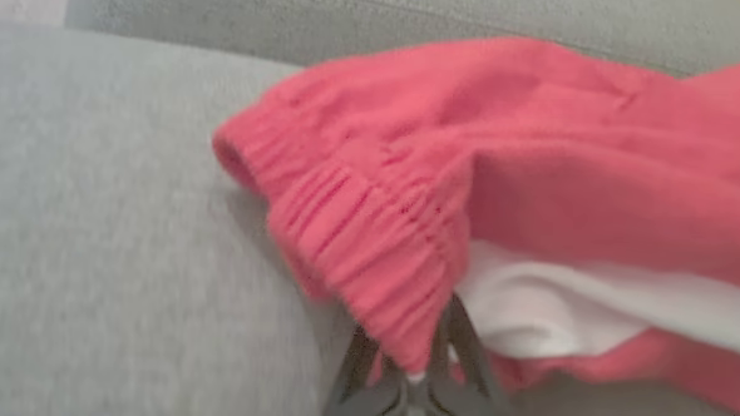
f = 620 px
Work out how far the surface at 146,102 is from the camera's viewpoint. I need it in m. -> Approximately 0.202 m
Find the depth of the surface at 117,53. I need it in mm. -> Approximately 221 mm
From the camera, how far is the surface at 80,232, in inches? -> Approximately 6.1 in
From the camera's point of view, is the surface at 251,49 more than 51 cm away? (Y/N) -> N
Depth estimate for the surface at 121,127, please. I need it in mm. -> Approximately 189 mm
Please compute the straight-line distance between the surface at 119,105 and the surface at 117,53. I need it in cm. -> Approximately 3.3 cm
